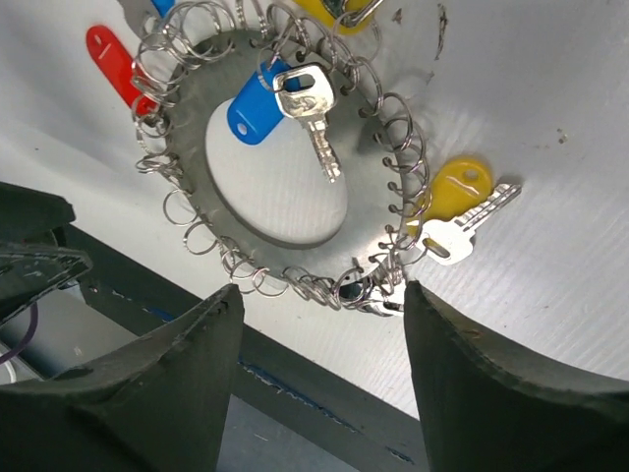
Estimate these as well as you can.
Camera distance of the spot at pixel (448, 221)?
187 millimeters
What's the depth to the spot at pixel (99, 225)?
339 millimeters
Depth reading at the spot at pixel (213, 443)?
109 millimeters
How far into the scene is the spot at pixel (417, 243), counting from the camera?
202 millimeters
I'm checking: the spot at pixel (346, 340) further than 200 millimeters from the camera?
Yes
